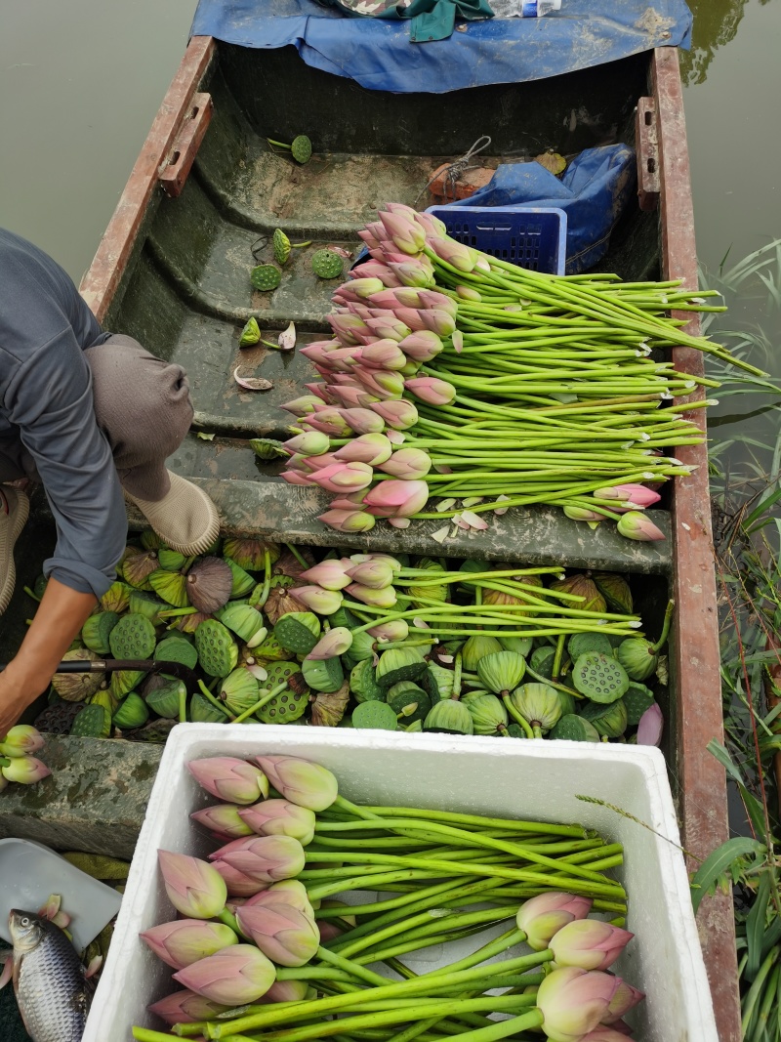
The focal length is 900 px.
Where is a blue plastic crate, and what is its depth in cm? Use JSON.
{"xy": [511, 233], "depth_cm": 160.3}
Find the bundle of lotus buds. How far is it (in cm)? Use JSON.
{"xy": [493, 388], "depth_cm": 128.2}
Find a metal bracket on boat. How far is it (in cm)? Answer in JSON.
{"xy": [646, 154], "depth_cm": 159.8}
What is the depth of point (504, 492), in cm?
125.5
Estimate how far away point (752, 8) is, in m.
2.359
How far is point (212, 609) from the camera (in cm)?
130.7
